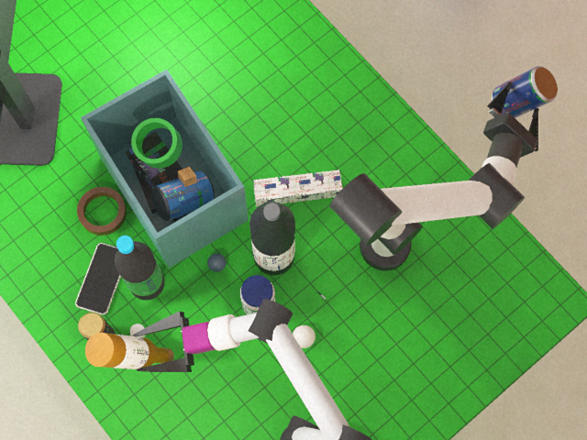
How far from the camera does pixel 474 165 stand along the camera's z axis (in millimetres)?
2977

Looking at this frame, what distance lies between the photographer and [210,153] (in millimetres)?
2045

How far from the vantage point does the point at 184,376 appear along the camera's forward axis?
6.723ft

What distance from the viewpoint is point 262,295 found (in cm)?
197.8

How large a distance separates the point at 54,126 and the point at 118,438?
2.307 ft

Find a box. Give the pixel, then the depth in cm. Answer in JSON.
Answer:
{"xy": [297, 187], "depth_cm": 213.2}

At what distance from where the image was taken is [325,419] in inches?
65.21

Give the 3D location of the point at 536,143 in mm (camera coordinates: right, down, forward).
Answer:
(461, -146, 1886)

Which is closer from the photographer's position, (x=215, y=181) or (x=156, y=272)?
(x=156, y=272)

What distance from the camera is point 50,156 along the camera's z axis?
7.163 feet

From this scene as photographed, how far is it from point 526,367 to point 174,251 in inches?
30.15

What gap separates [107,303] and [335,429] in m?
0.658

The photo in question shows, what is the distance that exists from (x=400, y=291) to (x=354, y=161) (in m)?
0.309

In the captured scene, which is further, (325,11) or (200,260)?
(325,11)

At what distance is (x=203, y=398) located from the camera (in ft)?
6.679

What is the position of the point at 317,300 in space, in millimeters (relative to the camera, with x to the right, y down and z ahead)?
(51, 170, 2099)

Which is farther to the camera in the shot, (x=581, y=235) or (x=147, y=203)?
(x=581, y=235)

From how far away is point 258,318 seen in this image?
173.4cm
